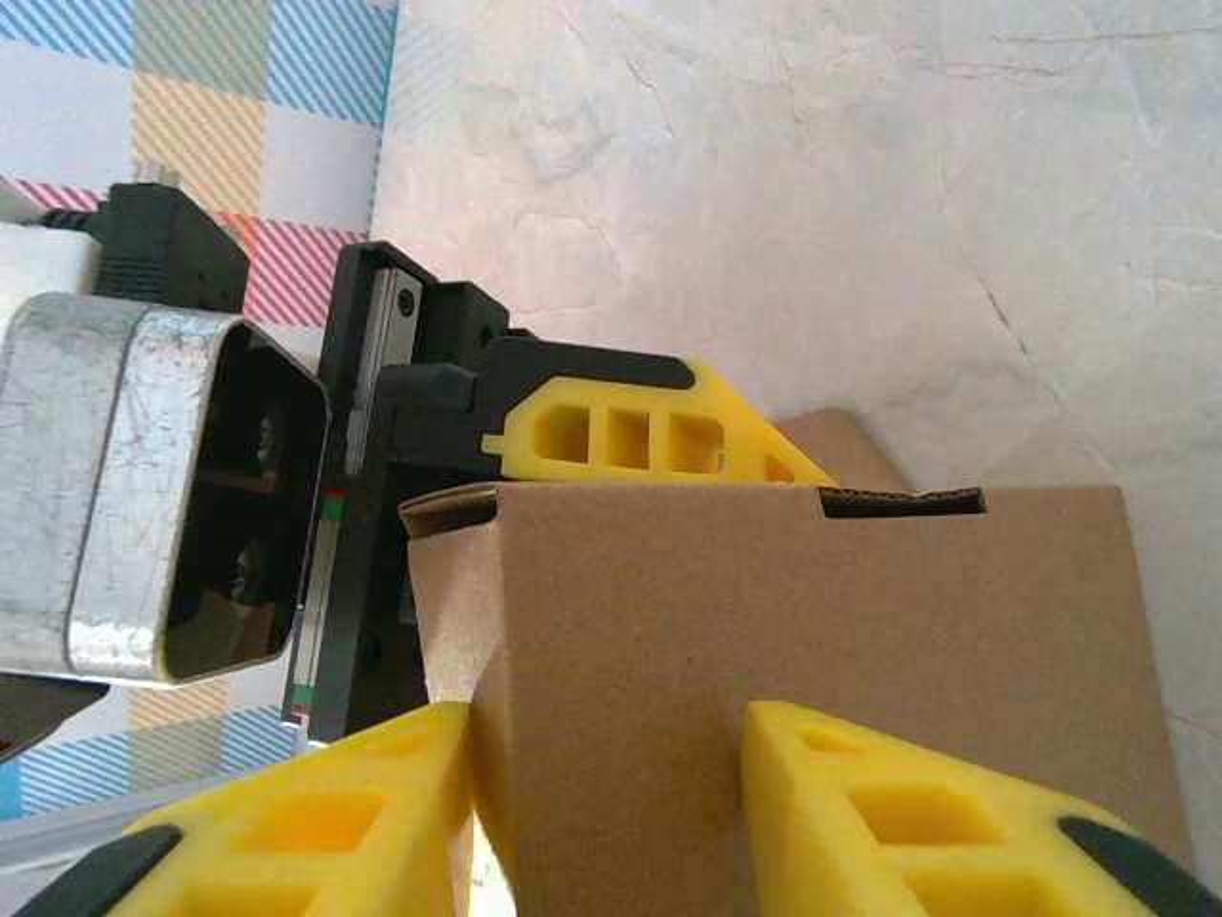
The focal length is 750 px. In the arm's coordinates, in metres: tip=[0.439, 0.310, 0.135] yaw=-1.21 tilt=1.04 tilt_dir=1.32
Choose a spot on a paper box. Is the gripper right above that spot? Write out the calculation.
Paper box: at (821, 633)
Going straight down, the gripper lands at: (1065, 636)
Gap right in the picture ≈ 0.011 m (measured in the arm's xy plane; from this camera angle, the point appears left of the landing spot)
Gap up in the picture ≈ 0.012 m
Picture right, in the arm's axes = (cos(yaw), sin(yaw)) = (cos(-1.21), sin(-1.21)) = (0.353, -0.936)
Picture up, in the arm's axes = (-sin(yaw), cos(yaw)) = (0.936, 0.353)
Move = gap right × picture right + gap up × picture up = 0.011 × (0.353, -0.936) + 0.012 × (0.936, 0.353) = (0.015, -0.006) m
Goal = tip + move = (0.439, 0.310) + (0.015, -0.006) = (0.454, 0.304) m
Length of the move = √(0.015² + (-0.006)²) = 0.016 m
Lined up (within 0.02 m)? 0.016 < 0.02, so yes
